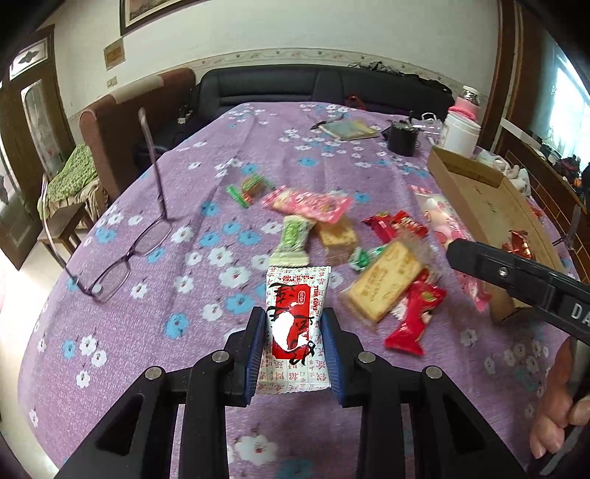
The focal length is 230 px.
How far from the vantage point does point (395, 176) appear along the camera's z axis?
29.7 cm

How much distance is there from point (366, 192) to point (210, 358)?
264 mm

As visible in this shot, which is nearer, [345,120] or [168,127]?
[345,120]

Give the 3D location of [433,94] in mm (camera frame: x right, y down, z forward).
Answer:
(930, -1043, 985)

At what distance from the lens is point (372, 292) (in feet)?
0.553

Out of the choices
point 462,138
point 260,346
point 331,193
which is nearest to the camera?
point 260,346

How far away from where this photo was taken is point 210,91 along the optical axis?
1.176 meters

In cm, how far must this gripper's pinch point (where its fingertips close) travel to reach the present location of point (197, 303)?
9.0

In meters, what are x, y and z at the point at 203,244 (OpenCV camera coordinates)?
(-0.089, -0.010, 0.217)

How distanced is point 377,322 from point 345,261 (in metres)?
0.064

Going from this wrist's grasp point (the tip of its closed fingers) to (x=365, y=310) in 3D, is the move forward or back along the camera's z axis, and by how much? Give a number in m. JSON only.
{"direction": "forward", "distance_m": 0.034}

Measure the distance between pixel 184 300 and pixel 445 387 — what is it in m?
0.189

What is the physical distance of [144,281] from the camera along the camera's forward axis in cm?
18.3

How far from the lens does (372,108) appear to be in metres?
1.141

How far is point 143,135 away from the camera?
1.001 meters

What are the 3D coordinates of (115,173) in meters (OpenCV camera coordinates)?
(-0.967, -0.443, 0.912)

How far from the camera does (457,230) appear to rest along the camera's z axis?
0.368 ft

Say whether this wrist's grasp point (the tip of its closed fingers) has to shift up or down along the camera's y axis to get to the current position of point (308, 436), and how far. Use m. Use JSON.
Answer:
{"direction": "down", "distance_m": 0.083}

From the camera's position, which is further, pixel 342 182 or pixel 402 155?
pixel 402 155

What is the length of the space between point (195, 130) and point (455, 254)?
1.454m

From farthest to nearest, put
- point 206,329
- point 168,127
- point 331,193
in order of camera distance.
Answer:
point 168,127
point 331,193
point 206,329

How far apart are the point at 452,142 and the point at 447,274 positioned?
1.147 ft

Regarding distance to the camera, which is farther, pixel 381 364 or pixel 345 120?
pixel 345 120

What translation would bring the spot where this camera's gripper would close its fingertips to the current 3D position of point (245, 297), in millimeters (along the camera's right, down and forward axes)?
(-38, 1, 50)

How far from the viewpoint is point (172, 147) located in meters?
0.979

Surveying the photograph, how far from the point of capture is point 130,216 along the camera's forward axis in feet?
0.793

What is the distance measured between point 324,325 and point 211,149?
36.5cm
